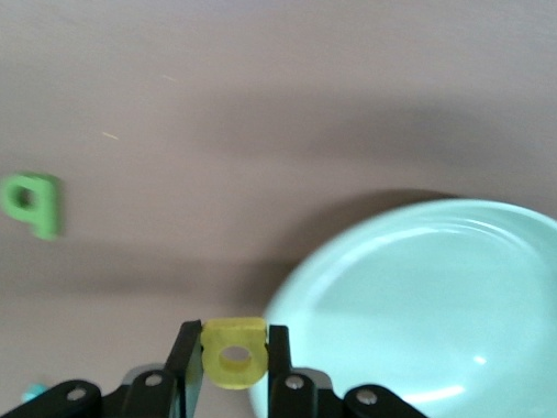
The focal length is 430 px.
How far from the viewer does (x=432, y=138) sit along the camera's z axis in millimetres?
216

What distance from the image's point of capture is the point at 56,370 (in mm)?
248

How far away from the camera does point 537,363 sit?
10.41 inches

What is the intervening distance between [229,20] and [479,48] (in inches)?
4.71

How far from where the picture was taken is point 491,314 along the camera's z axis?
0.830ft

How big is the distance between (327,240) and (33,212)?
0.495 feet

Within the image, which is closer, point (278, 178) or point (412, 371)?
point (278, 178)

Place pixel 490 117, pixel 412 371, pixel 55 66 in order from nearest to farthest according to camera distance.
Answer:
pixel 55 66
pixel 490 117
pixel 412 371

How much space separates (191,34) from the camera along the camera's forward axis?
189mm

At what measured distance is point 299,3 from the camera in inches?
7.41

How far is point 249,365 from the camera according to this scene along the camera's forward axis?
154 mm

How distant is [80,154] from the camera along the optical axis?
204 mm

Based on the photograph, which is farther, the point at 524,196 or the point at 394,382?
the point at 394,382

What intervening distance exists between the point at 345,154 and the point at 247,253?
0.074 metres

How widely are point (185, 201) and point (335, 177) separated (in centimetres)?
7.8

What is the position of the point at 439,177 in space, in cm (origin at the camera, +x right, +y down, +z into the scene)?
(8.4, -1.7, 22.4)

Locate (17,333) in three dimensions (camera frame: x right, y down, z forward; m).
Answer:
(-0.148, 0.071, 0.237)

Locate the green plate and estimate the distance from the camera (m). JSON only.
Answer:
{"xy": [439, 315], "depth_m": 0.251}
